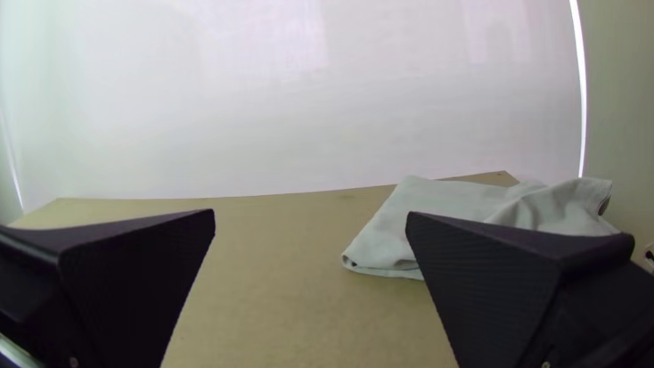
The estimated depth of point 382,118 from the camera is 0.551 meters.
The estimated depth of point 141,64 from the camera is 0.550 meters.
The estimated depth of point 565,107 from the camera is 0.514 meters.
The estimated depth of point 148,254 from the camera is 0.066 meters.
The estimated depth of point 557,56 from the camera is 0.480 meters.
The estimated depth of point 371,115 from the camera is 0.550 meters.
